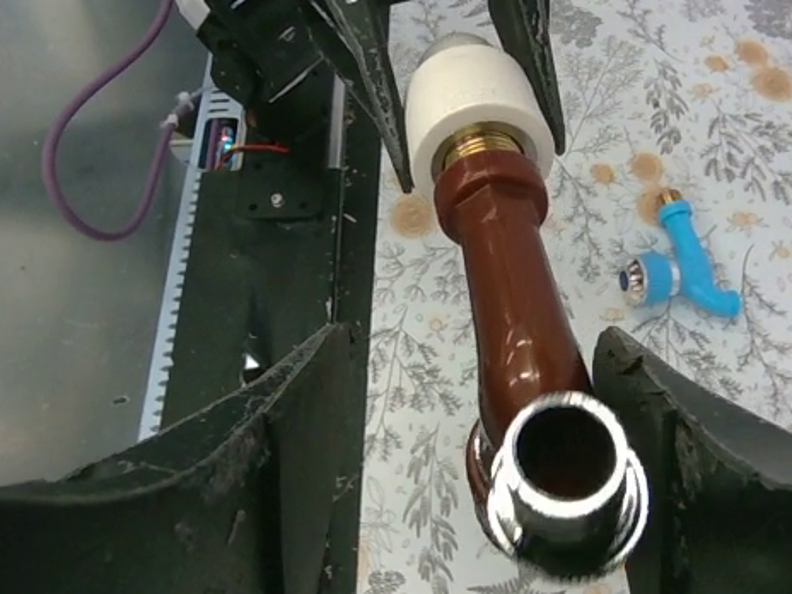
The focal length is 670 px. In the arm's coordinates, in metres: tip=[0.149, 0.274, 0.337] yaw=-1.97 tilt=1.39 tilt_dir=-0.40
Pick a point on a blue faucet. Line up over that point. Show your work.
Blue faucet: pixel (683, 262)
Going straight down, the gripper lands at: (470, 342)
Gap right in the picture ≈ 0.165 m
Gap up in the picture ≈ 0.186 m
Picture right, in the arm's axes = (cos(yaw), sin(yaw)) = (cos(-1.97), sin(-1.97)) = (-0.389, -0.921)
Picture up, in the arm's axes = (-sin(yaw), cos(yaw)) = (0.921, -0.389)
Move = gap right · picture right + gap up · picture up = 0.165 · (-0.389, -0.921) + 0.186 · (0.921, -0.389) = (0.107, -0.224) m
Target = tip + move = (0.149, 0.274) + (0.107, -0.224) = (0.256, 0.050) m
Length of the move = √(0.107² + (-0.224)²) = 0.248 m
Lined up to begin with (within 0.02 m)? 0.248 ≥ 0.02, so no
